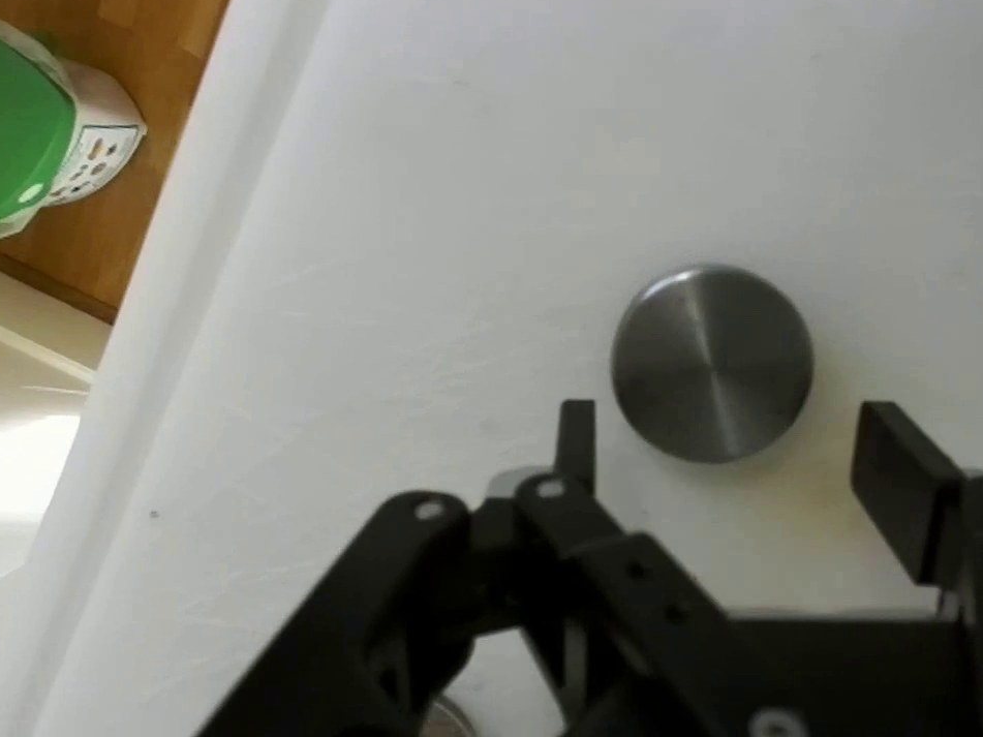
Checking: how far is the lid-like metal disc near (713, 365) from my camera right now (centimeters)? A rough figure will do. 16 centimeters
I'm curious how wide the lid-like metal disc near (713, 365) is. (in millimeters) 44 millimeters
